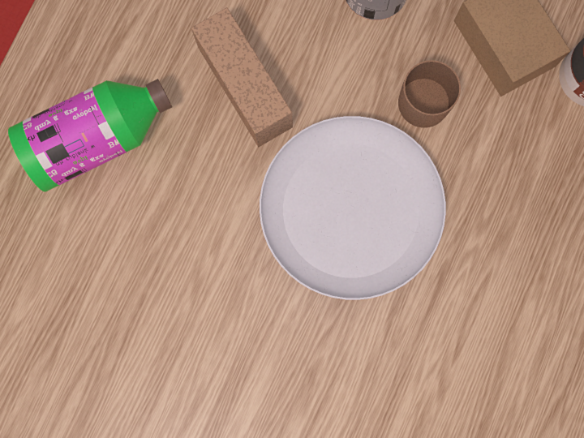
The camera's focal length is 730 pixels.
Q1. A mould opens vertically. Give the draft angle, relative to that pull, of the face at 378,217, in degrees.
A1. 90°

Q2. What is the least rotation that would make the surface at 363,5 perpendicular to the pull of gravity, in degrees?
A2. 90°

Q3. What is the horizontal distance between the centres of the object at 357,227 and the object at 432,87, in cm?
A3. 13.1 centimeters

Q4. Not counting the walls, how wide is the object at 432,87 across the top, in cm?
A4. 5.1 centimeters

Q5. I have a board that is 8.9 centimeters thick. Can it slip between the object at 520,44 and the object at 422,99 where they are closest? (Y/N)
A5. N

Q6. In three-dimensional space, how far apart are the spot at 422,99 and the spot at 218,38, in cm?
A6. 20.9 centimeters

